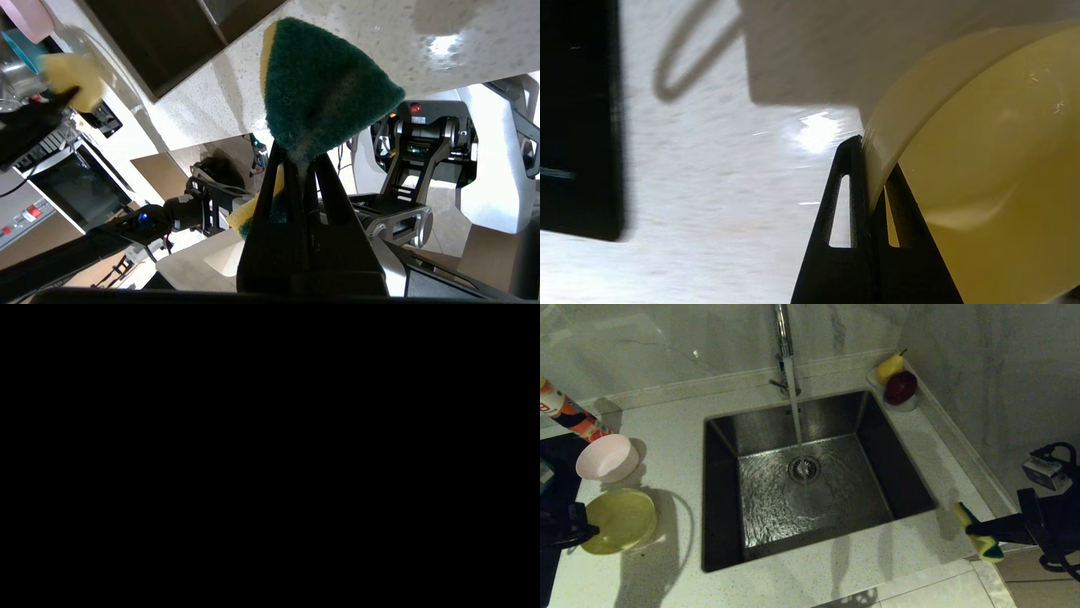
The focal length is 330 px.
In terms of distance to the camera, between point x=670, y=133 and the yellow bowl located at x=1020, y=178 the larger belongs to point x=670, y=133.
In terms of distance to the camera, between point x=1061, y=247 and point x=559, y=48 the larger belongs to point x=559, y=48.
In terms of distance to the camera, between point x=703, y=271 and point x=1064, y=186 the larger belongs to point x=703, y=271.
In terms of distance to the camera, between point x=615, y=239 and point x=630, y=104 the larger belongs to point x=615, y=239.
